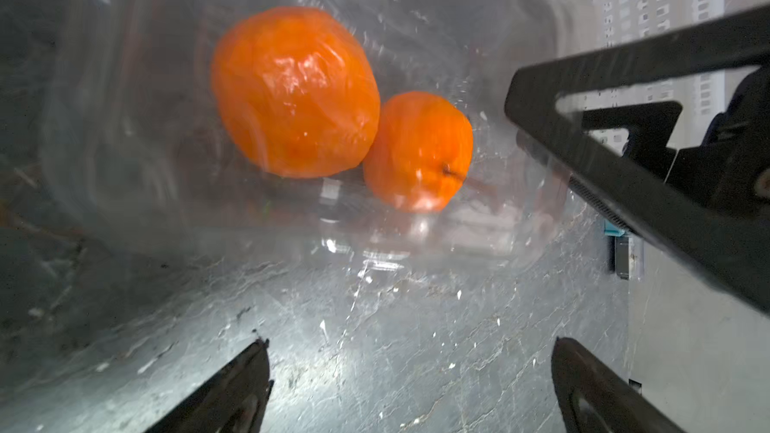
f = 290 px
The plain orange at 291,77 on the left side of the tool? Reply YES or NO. YES
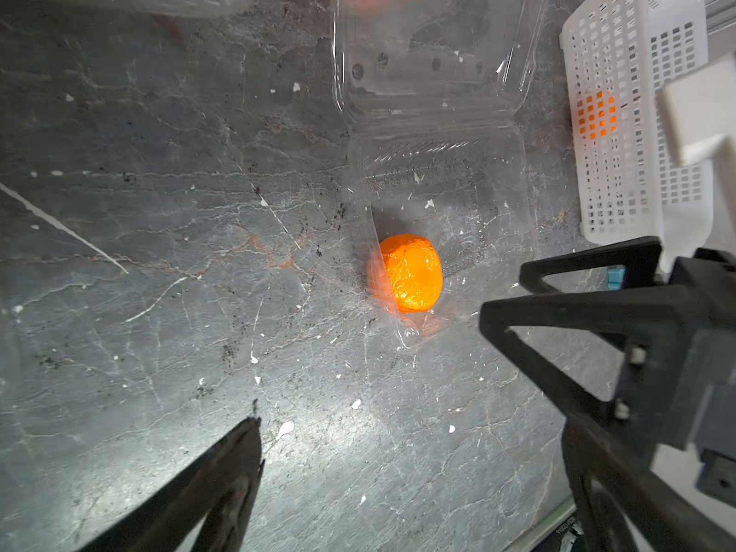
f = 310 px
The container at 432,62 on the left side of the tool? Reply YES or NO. NO
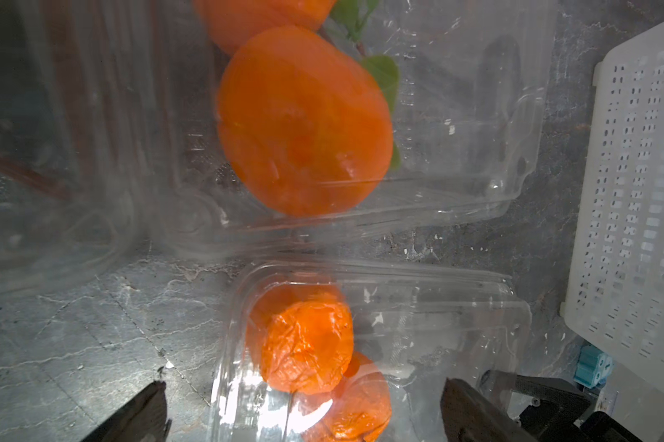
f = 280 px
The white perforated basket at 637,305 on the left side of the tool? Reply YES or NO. NO
